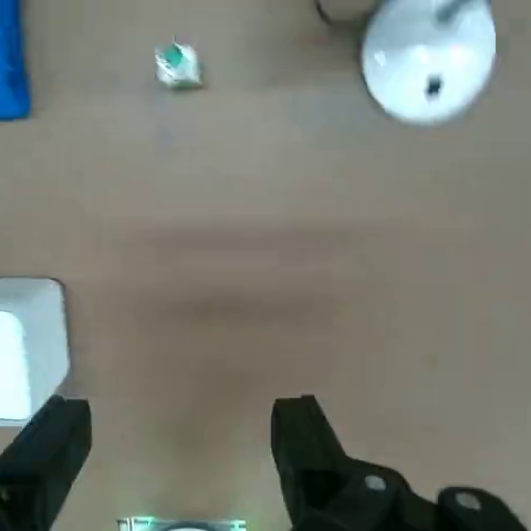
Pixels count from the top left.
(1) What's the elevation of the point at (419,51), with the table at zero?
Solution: 17 mm
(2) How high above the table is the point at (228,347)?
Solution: 0 mm
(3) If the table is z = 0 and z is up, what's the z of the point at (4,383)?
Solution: 124 mm
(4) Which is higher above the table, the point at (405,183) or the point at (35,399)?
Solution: The point at (35,399)
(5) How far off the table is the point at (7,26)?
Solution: 24 mm
